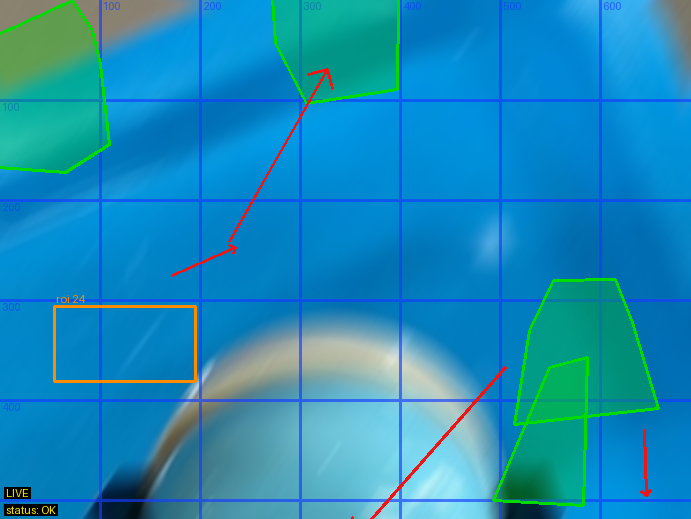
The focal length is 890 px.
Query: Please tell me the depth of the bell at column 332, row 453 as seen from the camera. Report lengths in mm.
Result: 128
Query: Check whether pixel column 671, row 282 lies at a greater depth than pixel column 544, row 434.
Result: No.
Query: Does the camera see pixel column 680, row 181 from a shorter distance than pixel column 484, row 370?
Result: Yes.
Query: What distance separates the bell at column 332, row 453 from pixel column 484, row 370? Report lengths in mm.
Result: 77
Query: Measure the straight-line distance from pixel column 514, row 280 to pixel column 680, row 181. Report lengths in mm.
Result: 46
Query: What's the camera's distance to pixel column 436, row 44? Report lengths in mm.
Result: 179
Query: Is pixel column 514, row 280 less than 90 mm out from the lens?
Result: No.
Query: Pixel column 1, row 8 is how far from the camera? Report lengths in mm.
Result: 183
